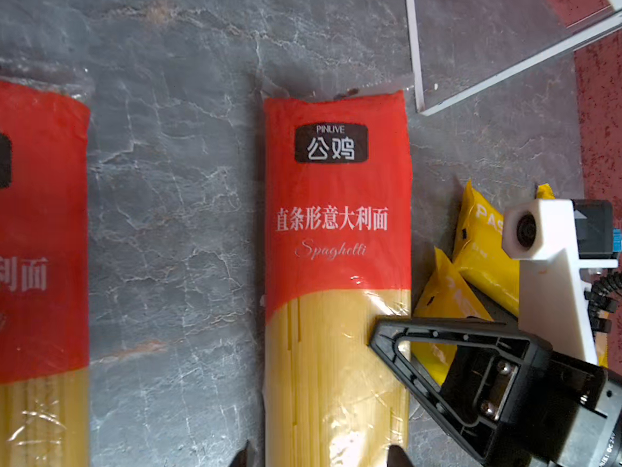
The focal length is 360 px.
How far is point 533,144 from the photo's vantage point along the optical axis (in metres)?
0.523

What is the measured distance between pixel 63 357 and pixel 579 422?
8.50 inches

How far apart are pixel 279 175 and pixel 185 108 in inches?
2.58

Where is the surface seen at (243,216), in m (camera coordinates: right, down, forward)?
(-0.041, -0.009, 0.223)

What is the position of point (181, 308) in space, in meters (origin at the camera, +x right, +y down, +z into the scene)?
(-0.069, 0.038, 0.192)

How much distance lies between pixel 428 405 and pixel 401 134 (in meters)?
0.139

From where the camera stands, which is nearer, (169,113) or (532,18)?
(169,113)

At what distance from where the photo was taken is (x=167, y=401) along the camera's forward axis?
181 mm

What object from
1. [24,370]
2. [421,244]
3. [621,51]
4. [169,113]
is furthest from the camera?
[621,51]

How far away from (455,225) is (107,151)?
31.0 cm

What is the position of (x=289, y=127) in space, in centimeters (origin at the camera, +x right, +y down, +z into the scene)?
(-1.1, -5.4, 20.4)

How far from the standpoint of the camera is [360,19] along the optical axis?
0.319m

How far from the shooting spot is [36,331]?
0.441 ft

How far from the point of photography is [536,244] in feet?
0.644

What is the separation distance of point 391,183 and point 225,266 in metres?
0.104

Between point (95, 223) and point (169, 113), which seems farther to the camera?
point (169, 113)

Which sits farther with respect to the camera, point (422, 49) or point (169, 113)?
point (422, 49)

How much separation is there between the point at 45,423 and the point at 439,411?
0.568 ft

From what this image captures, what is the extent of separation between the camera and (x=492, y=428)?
17.2cm

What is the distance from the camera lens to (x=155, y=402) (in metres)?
0.177

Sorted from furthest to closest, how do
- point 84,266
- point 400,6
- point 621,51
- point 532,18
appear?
1. point 621,51
2. point 532,18
3. point 400,6
4. point 84,266

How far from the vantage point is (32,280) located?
136 mm

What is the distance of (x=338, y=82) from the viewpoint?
0.957 ft
